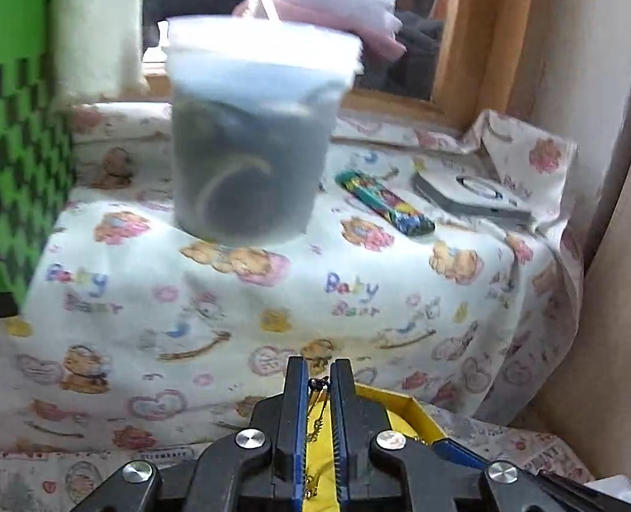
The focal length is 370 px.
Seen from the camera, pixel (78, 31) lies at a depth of four inches.
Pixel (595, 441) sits ten inches from the camera.
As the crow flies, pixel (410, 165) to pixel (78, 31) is ten inches.
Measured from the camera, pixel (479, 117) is twelve inches away.
